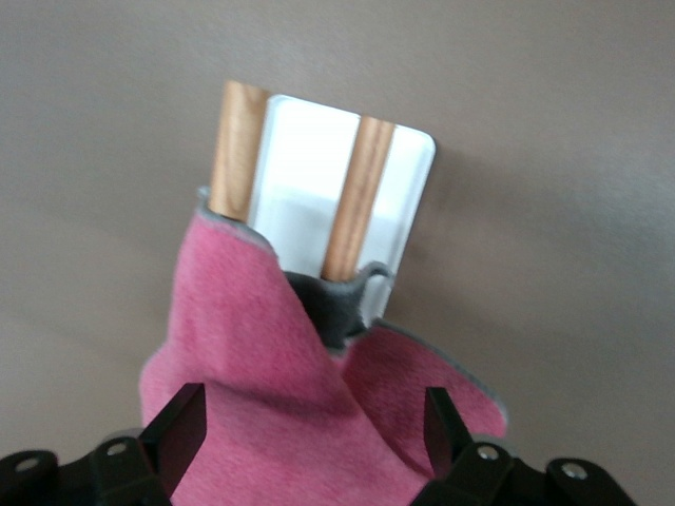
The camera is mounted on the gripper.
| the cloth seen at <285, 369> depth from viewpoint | 149 millimeters |
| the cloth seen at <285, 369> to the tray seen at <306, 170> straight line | 150 millimeters |
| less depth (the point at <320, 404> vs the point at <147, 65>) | the point at <320, 404> |
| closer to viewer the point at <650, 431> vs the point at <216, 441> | the point at <216, 441> |
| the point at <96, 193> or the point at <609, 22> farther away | the point at <96, 193> |
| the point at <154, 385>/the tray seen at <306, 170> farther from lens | the tray seen at <306, 170> |
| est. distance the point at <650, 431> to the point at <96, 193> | 424 millimeters |
